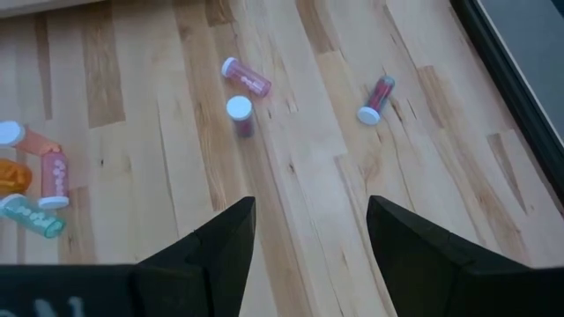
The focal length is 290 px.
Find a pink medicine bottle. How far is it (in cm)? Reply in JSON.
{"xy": [18, 137], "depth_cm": 29.2}
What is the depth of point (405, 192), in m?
0.340
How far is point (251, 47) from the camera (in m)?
0.397
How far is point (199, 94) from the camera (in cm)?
37.5
